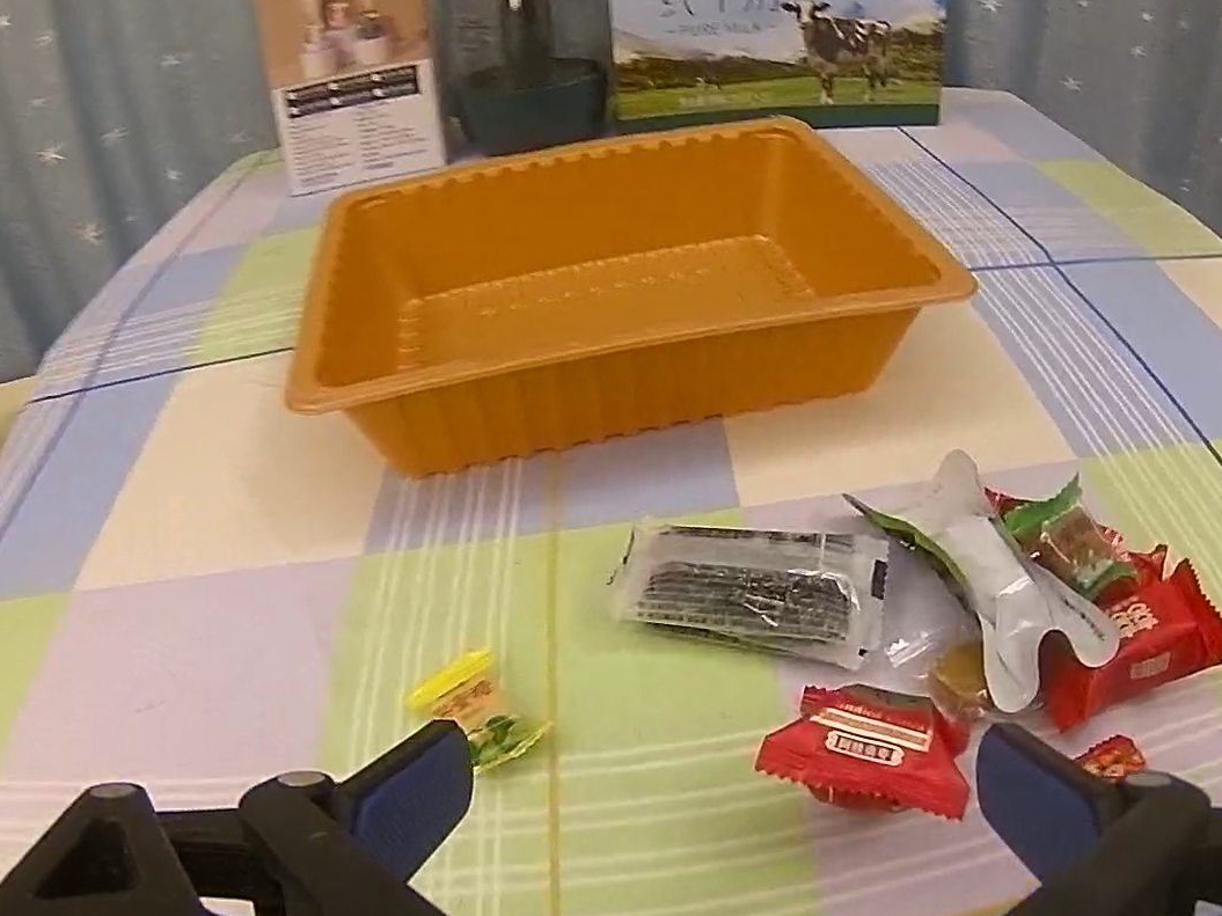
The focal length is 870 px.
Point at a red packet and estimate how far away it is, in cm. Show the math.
Pixel: (866, 748)
Opposite edges: (777, 730), (957, 767)
Size in pixels = sqrt((957 - 777)**2 + (767 - 730)**2) = 184 px
Physical size ~ 4.5 cm
Distance = focal length * physical size / size in pixels = 870 * 4.5 / 184 = 21.3 cm
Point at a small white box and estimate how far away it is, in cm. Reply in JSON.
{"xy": [345, 27], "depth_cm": 52.8}
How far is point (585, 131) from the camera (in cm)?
62.7
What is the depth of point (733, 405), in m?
0.36
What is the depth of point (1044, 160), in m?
0.61
